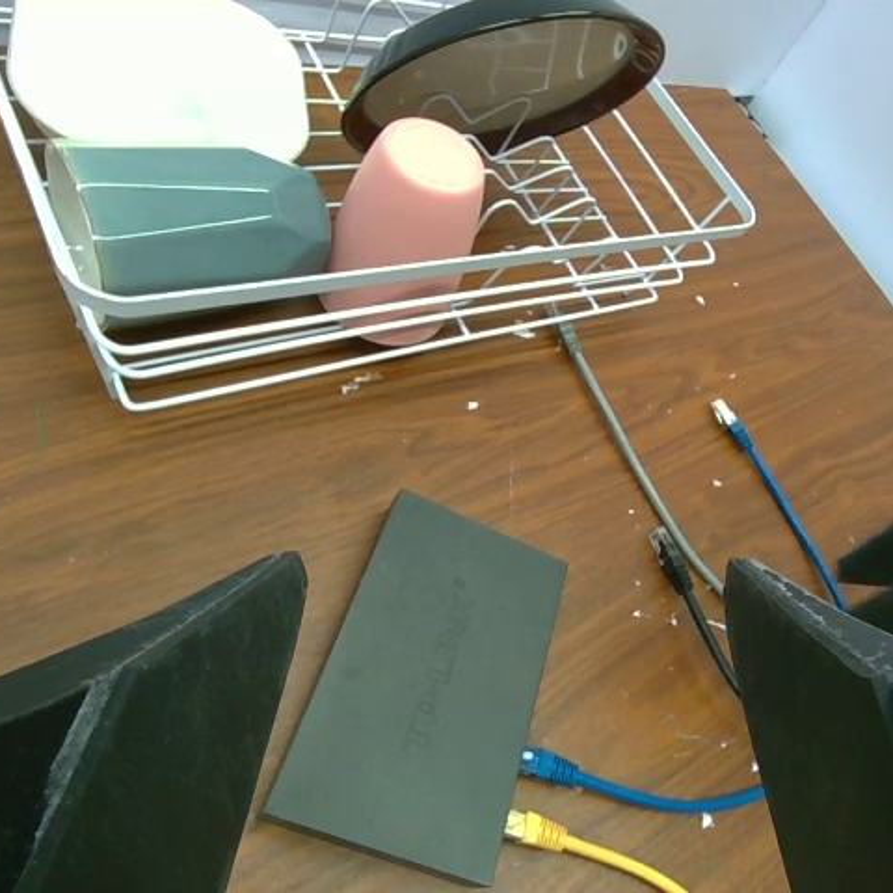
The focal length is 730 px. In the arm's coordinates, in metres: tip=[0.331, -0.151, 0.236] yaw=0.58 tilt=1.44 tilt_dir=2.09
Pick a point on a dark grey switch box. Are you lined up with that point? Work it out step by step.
Dark grey switch box: pixel (400, 767)
Spot straight below the gripper: (337, 754)
Error right in the picture ≈ 0.027 m
Error up in the picture ≈ -0.004 m
Picture right, in the arm's axes = (cos(yaw), sin(yaw)) = (cos(0.58), sin(0.58)) = (0.836, 0.548)
Picture up, in the arm's axes = (-sin(yaw), cos(yaw)) = (-0.548, 0.836)
Move = error right * picture right + error up * picture up = 0.027 * (0.836, 0.548) + (-0.004) * (-0.548, 0.836) = (0.025, 0.011) m
Target = tip + move = (0.331, -0.151) + (0.025, 0.011) = (0.356, -0.140) m
Distance to move = sqrt(0.025^2 + 0.011^2) = 0.027 m
Lined up (within 0.02 m)? 0.027 >= 0.02, so no
